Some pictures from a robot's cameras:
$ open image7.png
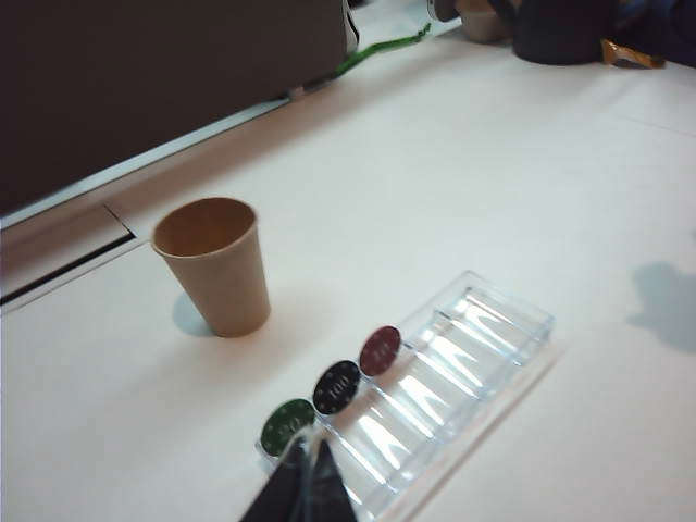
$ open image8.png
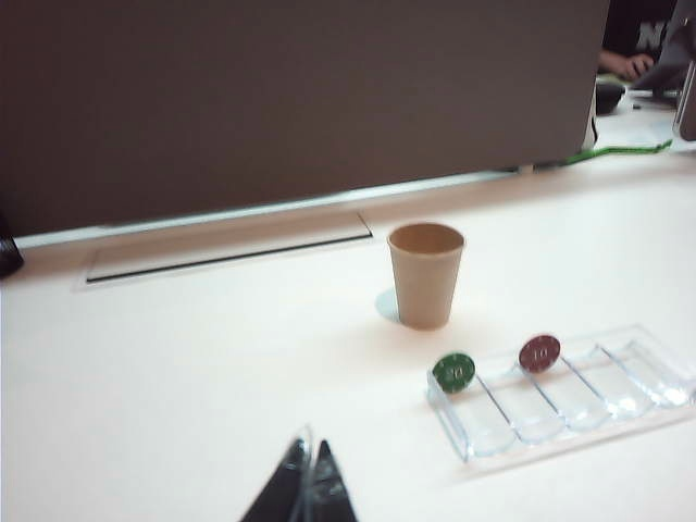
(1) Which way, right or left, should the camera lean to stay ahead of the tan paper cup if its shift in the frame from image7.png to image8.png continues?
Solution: right
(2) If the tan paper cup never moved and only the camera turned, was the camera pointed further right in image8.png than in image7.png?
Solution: no
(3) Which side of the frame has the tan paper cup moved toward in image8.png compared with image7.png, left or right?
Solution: right
